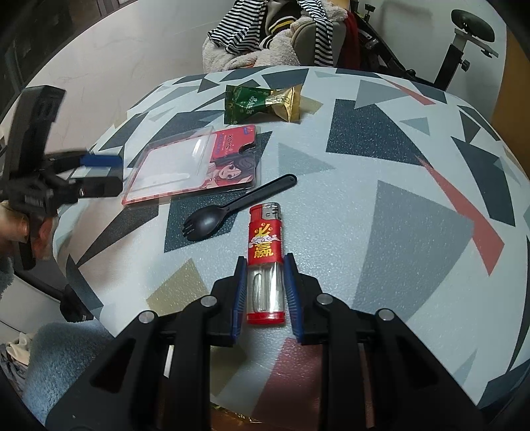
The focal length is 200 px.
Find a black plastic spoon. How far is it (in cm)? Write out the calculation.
Pixel: (203, 223)
Endpoints: (184, 235), (280, 177)
Apparent size = √((280 − 184)² + (235 − 177)²) = 112 px
Actual size ≈ 9.4 cm
Distance = focal length × actual size / apparent size = 200 × 9.4 / 112 = 16.8 cm
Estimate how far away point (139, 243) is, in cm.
16.1
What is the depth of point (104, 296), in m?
0.133
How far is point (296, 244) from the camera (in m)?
0.138
